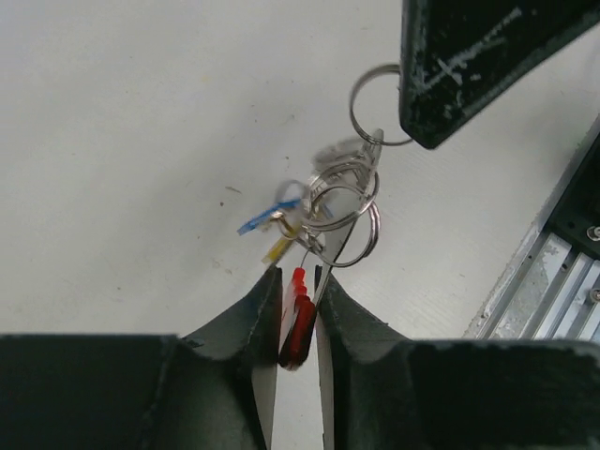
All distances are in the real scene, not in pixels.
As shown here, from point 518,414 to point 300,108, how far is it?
0.346 meters

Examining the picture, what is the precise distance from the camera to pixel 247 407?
0.060m

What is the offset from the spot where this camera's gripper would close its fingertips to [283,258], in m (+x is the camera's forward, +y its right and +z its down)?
(0.166, -0.014, 0.007)

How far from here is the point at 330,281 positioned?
0.123 meters

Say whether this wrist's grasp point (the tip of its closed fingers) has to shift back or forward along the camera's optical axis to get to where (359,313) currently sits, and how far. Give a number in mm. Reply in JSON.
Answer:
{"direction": "back", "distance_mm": 55}

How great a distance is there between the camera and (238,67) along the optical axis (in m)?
0.360

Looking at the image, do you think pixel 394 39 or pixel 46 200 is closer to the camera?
pixel 46 200

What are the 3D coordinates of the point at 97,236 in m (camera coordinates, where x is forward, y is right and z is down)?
(0.315, -0.175, 0.007)

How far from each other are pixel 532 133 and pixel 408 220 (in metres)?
0.155

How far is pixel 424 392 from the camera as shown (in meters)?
0.031

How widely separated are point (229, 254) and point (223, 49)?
0.208m

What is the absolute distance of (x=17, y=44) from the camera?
0.360 m

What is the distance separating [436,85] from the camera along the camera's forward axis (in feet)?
0.293

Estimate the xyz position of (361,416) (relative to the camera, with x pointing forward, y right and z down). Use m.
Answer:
(0.053, 0.009, 0.027)

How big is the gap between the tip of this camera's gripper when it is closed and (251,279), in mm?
167

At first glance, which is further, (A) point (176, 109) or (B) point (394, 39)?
(B) point (394, 39)

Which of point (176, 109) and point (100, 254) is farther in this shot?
point (176, 109)

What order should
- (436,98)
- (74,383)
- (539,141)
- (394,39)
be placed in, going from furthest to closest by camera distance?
(394,39)
(539,141)
(436,98)
(74,383)

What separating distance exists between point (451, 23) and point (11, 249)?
0.369 metres

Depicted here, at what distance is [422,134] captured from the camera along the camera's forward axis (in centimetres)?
9.8

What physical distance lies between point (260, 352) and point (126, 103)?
0.352m

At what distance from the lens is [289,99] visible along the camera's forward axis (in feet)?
1.156

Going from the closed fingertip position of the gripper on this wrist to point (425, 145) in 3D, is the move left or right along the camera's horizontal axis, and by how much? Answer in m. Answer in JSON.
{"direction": "right", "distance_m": 0.034}

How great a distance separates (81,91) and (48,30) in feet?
0.265

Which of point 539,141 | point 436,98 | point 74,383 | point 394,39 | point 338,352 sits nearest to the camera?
point 74,383

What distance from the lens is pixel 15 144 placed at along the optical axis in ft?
1.098

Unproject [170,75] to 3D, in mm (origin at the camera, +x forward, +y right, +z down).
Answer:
(356, -127, -149)
